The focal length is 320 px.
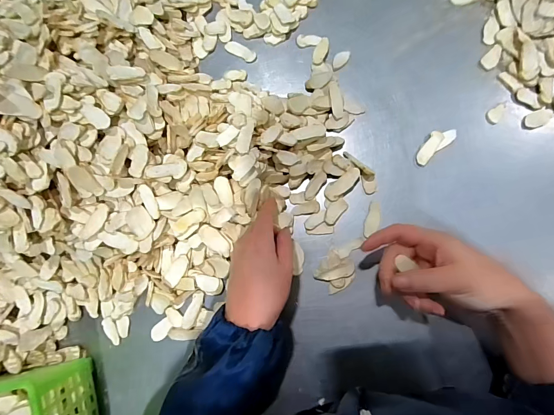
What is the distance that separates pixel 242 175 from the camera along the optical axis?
14.31 inches

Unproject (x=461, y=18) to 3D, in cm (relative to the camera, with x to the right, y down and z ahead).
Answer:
(23.4, -24.1, 40.9)

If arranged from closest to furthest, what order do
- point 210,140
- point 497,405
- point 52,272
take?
point 497,405
point 210,140
point 52,272

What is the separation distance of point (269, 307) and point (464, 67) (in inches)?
14.63

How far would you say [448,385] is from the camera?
36.1cm

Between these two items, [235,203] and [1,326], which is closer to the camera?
[235,203]

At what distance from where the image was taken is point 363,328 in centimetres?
38.3

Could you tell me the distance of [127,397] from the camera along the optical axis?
0.413 meters

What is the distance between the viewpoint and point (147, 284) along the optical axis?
1.347 ft

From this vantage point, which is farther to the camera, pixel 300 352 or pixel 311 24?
pixel 311 24

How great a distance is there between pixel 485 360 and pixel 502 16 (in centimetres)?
41.4

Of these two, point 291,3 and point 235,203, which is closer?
point 235,203

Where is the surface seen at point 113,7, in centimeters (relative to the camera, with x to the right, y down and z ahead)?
(-20.2, -24.9, 39.9)

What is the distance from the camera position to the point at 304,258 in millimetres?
398

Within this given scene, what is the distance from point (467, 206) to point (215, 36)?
1.295ft

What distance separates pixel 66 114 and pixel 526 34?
54.5 cm

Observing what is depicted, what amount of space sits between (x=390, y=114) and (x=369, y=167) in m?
0.074

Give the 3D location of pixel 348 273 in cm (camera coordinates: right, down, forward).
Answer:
(8.5, 7.8, 38.2)

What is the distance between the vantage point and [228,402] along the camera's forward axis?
0.904 feet

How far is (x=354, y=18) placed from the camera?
434 millimetres

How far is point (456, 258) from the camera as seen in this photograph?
0.294 m

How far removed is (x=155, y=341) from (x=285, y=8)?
469mm

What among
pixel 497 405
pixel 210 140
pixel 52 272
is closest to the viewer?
pixel 497 405
